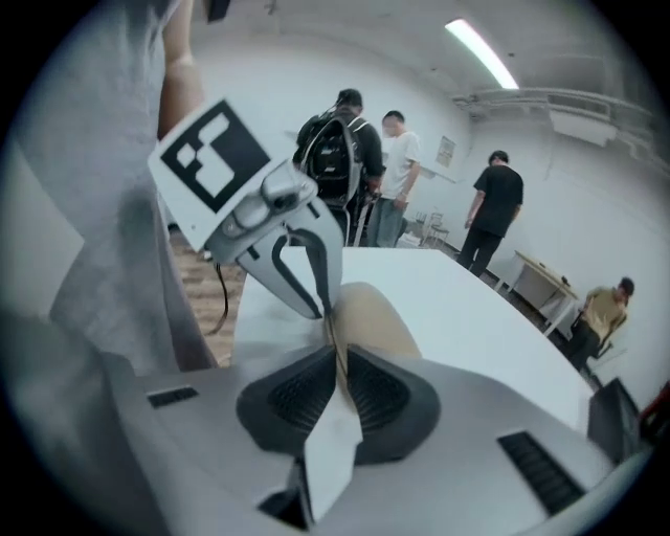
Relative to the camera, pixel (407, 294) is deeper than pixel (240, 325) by 10.9 cm.
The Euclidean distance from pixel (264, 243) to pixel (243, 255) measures 2.0 cm.
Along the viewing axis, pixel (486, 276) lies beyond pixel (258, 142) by 210.4 cm.
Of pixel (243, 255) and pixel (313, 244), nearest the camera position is pixel (243, 255).
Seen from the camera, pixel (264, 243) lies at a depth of 12.5 cm.
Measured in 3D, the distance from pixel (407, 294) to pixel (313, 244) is 21.9 cm.
